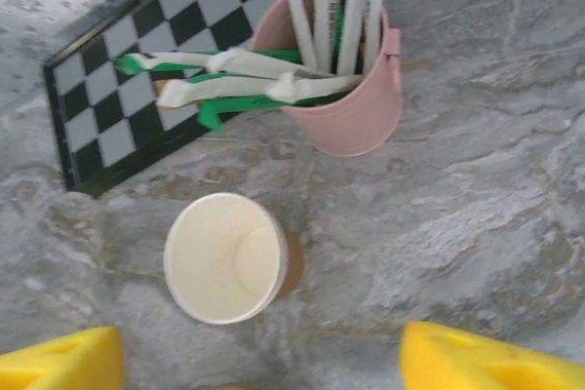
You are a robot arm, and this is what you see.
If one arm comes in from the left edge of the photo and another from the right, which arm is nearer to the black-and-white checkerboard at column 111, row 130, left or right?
Left
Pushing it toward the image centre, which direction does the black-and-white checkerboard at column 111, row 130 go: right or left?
Right
